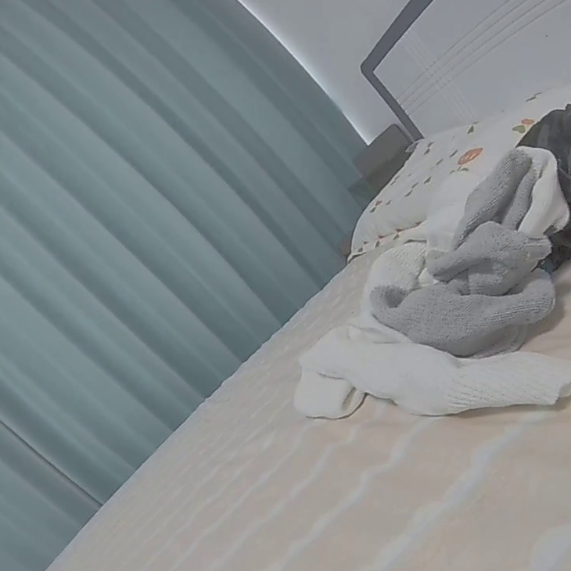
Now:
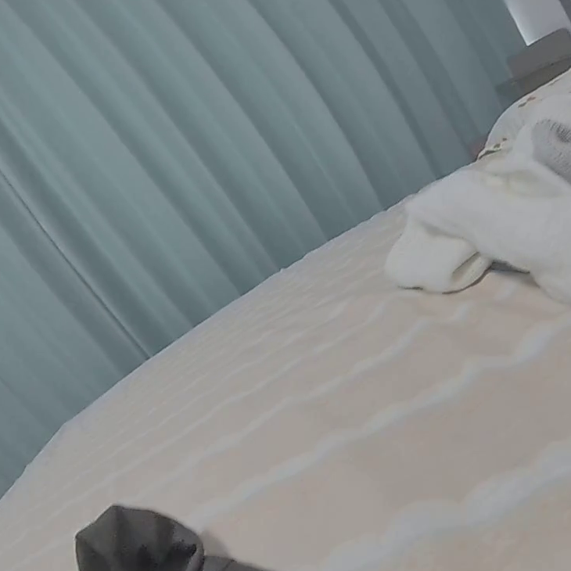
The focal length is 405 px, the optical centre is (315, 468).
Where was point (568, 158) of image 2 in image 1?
[394, 318]
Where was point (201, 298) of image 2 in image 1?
[138, 441]
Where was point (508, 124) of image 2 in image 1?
[365, 233]
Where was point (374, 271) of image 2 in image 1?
[286, 400]
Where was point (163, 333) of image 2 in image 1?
[110, 479]
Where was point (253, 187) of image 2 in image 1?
[162, 329]
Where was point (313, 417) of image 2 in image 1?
[274, 534]
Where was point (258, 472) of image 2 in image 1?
out of view
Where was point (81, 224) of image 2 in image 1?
[12, 390]
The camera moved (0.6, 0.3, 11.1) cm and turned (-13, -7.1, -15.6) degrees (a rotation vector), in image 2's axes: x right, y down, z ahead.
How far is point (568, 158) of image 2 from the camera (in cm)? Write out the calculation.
Match in image 1: (394, 318)
Lens distortion: too large to triangulate
Depth by eye ~ 15.9 cm
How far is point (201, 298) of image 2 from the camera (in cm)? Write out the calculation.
Match in image 1: (138, 441)
Lens distortion: too large to triangulate
Depth by eye ~ 135.1 cm
